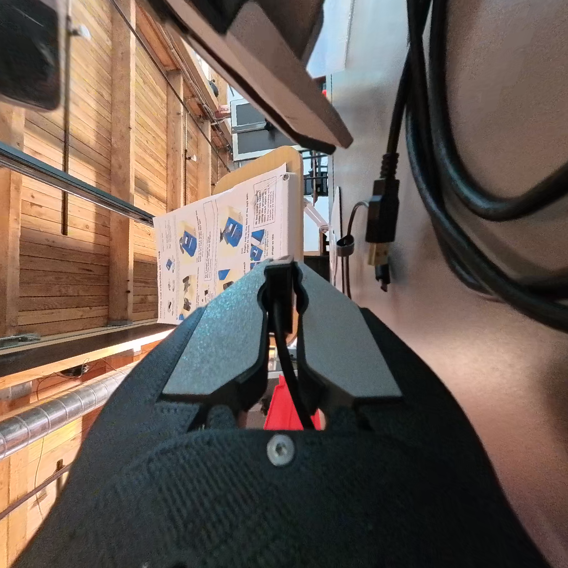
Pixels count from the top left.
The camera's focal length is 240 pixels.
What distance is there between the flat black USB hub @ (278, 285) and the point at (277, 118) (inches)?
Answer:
Just about 4.1 inches.
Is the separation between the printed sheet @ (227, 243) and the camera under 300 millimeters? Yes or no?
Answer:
No.
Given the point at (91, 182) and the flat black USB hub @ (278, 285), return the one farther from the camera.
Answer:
The point at (91, 182) is further away.
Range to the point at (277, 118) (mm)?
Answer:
I'd say 141 millimeters.
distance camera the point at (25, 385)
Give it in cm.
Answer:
It's 187.0 centimeters away.
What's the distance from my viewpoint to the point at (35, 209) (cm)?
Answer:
230.9 centimeters or so.
